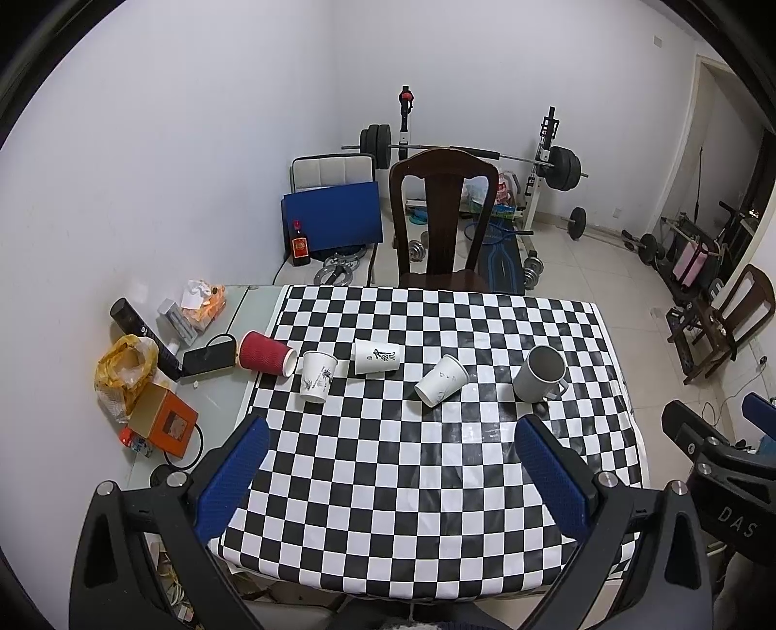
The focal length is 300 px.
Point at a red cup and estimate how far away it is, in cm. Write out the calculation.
Position in the image: (260, 353)
Endpoints: (264, 373), (271, 338)
Apparent size = sqrt((271 - 264)^2 + (373 - 338)^2) = 36 px
Physical size ≈ 7.1 cm
Depth = focal length * physical size / apparent size = 300 * 7.1 / 36 = 59.2 cm
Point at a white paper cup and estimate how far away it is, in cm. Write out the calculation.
Position in the image: (448, 375)
Endpoints: (431, 369), (451, 394)
Apparent size = sqrt((451 - 431)^2 + (394 - 369)^2) = 32 px
Physical size ≈ 6.0 cm
Depth = focal length * physical size / apparent size = 300 * 6.0 / 32 = 56.2 cm
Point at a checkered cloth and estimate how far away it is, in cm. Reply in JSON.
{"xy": [376, 493], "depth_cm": 44.9}
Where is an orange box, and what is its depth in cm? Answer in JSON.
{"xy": [163, 418], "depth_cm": 42.0}
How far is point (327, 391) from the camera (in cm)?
53.9
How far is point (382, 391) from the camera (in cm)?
57.2
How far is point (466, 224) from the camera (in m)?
2.049
